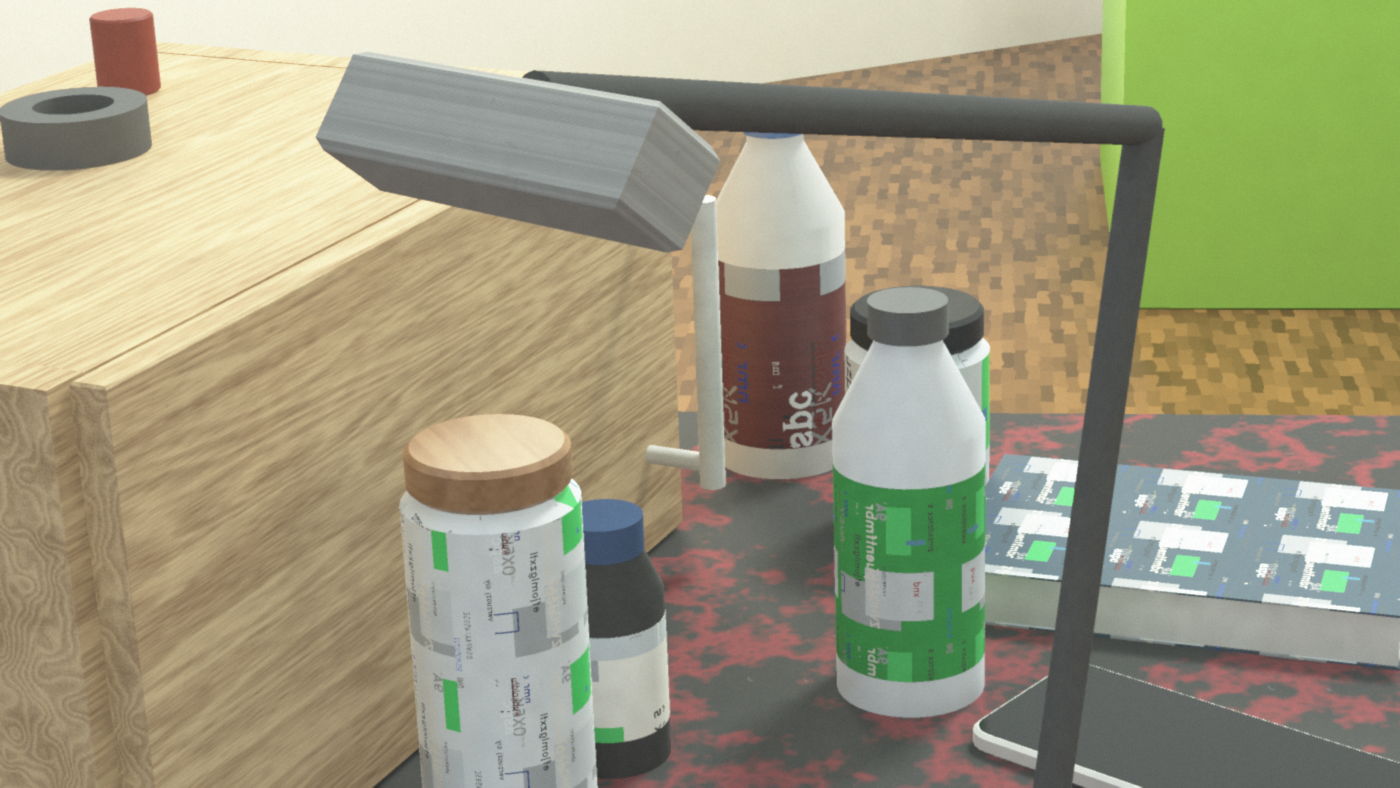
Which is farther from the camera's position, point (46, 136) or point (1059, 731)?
point (46, 136)

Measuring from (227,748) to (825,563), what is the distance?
0.342 m

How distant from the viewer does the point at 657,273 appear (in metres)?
1.119

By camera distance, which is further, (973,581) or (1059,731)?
(973,581)

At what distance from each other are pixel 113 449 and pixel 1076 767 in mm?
366

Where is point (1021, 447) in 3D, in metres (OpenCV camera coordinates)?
(0.154, 0.026, 1.250)

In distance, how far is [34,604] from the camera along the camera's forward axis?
815 mm

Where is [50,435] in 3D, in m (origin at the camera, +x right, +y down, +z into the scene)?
(-0.196, 0.012, 0.788)

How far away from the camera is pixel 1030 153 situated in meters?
4.100

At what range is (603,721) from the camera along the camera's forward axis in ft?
3.126

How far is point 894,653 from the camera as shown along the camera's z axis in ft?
3.246

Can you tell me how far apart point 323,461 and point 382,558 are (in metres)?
0.058

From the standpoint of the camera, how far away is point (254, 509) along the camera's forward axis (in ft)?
2.836

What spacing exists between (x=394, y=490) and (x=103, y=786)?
0.164 m

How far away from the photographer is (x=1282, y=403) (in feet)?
10.019

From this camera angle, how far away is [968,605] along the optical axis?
39.01 inches

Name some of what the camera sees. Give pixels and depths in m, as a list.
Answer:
- bottle (780,309): 1.194 m
- cylinder (125,49): 1.115 m
